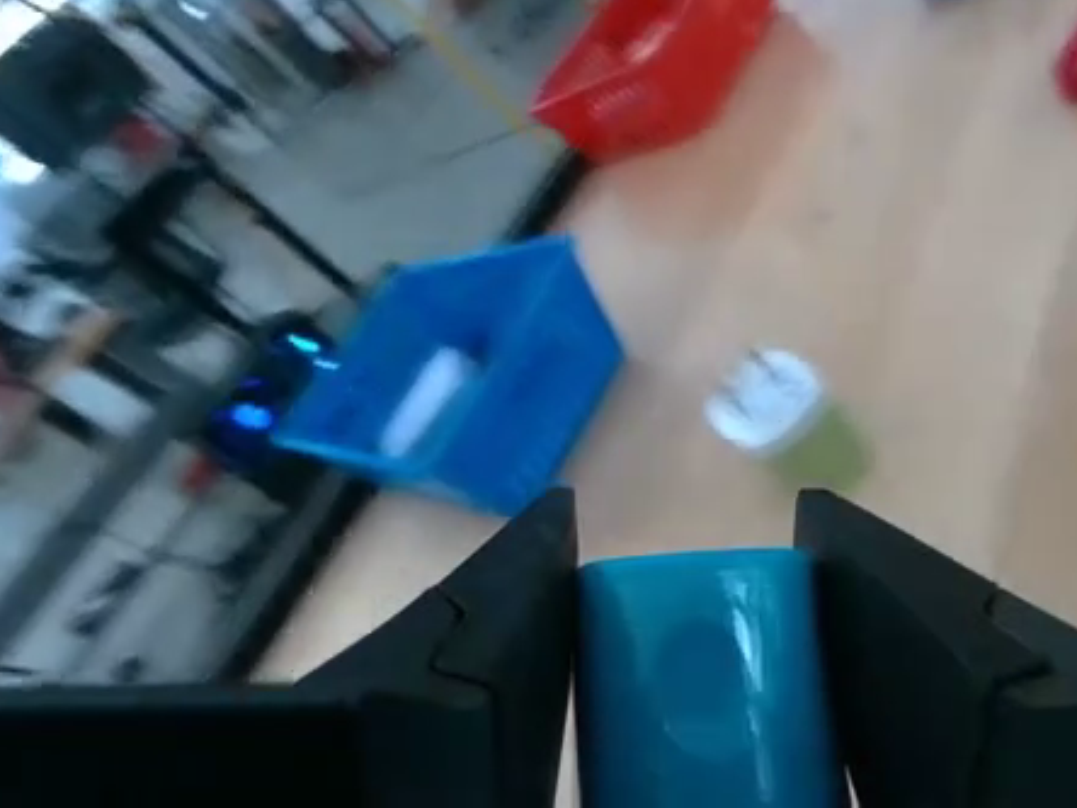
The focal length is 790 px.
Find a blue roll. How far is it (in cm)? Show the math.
Location: (704, 661)
Opposite edges: (577, 689), (824, 675)
Size in pixels = √((824 - 577)² + (689 - 675)²) = 247 px
Actual size ≈ 2.6 cm
Depth = focal length · actual size / size in pixels = 790 · 2.6 / 247 = 8.3 cm
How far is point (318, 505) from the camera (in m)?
0.395
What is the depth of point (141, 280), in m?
2.549
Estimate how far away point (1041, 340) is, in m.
0.216
